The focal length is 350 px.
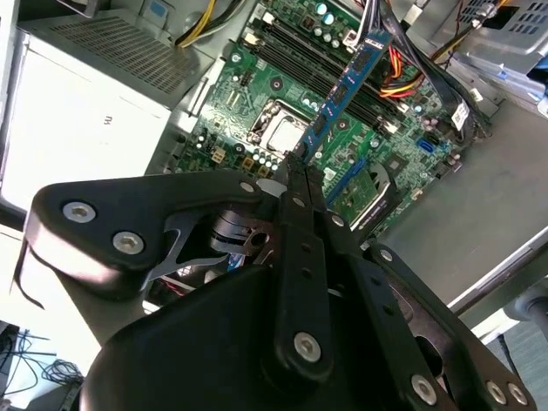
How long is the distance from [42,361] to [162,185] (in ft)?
7.46

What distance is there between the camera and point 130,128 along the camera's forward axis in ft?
0.64

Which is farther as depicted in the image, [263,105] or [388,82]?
[263,105]

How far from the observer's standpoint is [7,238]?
0.23 metres

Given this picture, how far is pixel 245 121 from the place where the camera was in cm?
33.6

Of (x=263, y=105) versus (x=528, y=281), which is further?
(x=263, y=105)

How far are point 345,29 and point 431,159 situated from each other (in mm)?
157

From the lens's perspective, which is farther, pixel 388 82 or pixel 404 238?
pixel 404 238

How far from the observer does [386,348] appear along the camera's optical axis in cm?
7.1

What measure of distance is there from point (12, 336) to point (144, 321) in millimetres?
2238

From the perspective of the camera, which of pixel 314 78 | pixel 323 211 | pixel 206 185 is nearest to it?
pixel 206 185

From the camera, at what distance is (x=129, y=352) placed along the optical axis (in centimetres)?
5.5

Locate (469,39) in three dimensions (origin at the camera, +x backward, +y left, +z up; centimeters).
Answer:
(-24.6, -14.0, 11.9)

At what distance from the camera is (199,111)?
0.33 metres

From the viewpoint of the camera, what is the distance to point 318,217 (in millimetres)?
126

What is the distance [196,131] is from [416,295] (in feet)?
0.94

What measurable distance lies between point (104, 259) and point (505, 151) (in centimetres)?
33.8

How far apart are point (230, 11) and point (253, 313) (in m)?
0.28

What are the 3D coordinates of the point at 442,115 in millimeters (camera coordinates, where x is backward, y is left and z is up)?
(-325, -159, 85)

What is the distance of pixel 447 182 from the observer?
349 mm

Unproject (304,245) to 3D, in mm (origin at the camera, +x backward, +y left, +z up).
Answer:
(-94, -8, -11)

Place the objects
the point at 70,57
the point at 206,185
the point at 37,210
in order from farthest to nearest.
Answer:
the point at 70,57 → the point at 206,185 → the point at 37,210

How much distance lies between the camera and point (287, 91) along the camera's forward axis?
32.1 cm
